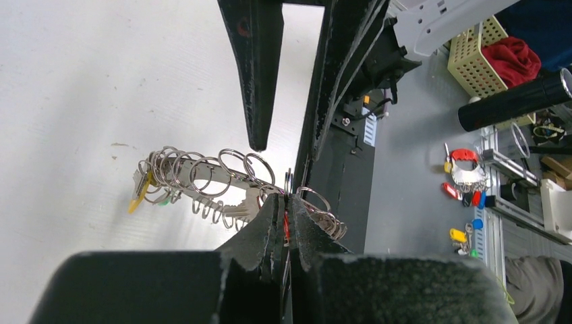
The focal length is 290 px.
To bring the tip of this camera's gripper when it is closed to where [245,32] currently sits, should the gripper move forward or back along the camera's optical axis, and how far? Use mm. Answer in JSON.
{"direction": "back", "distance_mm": 38}

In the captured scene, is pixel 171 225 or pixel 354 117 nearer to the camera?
pixel 171 225

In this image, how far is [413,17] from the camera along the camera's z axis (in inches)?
14.91

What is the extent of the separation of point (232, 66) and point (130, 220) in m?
0.254

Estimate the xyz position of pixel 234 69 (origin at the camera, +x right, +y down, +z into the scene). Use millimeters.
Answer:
(-83, -141, 437)

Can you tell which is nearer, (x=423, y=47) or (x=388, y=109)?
(x=423, y=47)

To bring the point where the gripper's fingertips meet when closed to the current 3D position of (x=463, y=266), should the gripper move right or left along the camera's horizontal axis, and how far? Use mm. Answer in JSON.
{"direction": "right", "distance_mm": 21}

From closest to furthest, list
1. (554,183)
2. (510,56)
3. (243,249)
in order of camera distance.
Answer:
(243,249), (510,56), (554,183)

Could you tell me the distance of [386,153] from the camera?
570 mm

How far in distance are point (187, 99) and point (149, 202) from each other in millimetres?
143

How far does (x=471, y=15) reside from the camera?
354 mm

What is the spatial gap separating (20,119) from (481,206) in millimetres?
851

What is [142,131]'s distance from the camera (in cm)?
35.4

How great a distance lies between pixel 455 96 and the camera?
74.9cm

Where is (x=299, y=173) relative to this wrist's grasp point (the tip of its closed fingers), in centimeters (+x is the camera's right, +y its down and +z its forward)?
(1.7, -0.4, 30.8)

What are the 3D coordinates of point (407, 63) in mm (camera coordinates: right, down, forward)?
(172, -148, 426)

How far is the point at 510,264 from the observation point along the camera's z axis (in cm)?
74.0

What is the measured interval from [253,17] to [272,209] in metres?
0.073

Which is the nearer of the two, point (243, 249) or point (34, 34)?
point (243, 249)

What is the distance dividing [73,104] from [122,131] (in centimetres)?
5.6

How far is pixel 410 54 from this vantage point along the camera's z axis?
394 millimetres

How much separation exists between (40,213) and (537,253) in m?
1.087

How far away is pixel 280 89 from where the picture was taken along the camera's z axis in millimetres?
473

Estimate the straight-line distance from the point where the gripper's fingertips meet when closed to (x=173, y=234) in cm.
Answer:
24.9

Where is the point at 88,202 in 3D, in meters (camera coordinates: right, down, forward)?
(-0.217, 0.041, 0.312)

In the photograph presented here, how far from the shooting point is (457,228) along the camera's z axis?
63.5 cm

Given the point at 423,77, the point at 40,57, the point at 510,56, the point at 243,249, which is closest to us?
the point at 243,249
